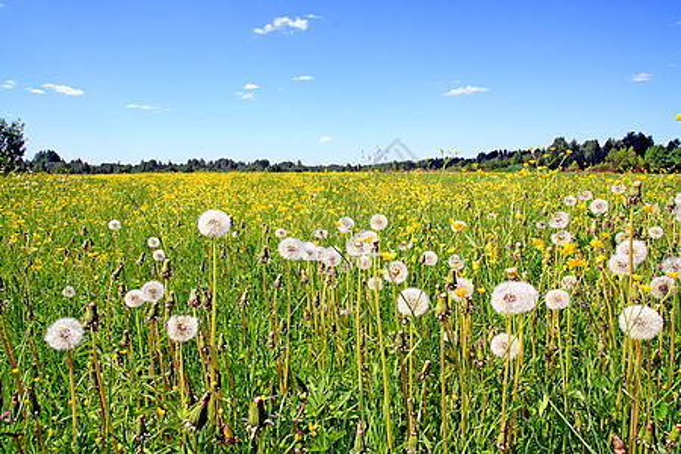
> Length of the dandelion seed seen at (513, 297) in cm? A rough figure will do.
5 cm.
